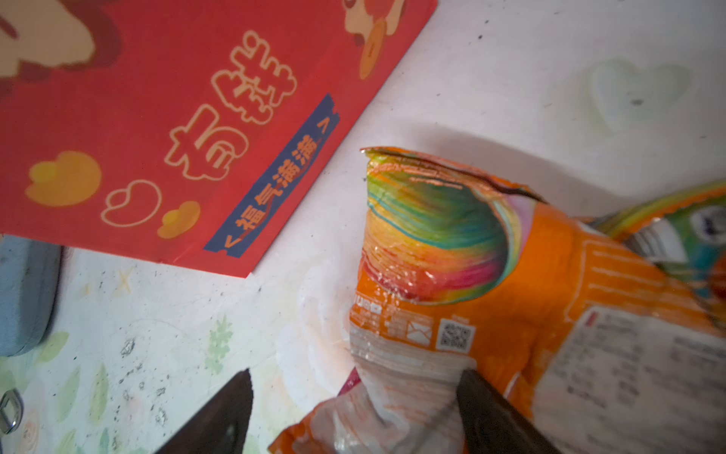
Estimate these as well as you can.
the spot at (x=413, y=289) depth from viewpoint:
0.086 m.
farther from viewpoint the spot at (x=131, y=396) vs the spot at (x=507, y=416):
The spot at (x=131, y=396).
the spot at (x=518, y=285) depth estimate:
0.081 m.
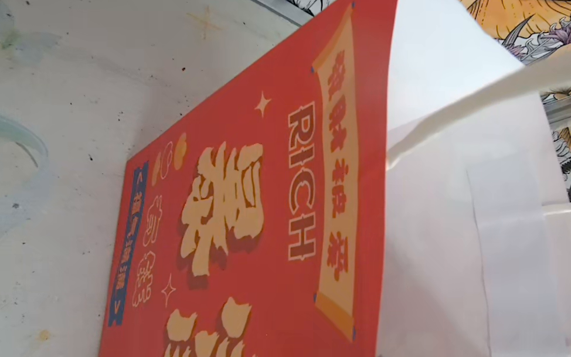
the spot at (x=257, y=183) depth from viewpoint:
0.157 m.
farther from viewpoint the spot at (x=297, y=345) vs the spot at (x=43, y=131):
The spot at (x=43, y=131).
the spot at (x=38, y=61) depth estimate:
0.323 m.
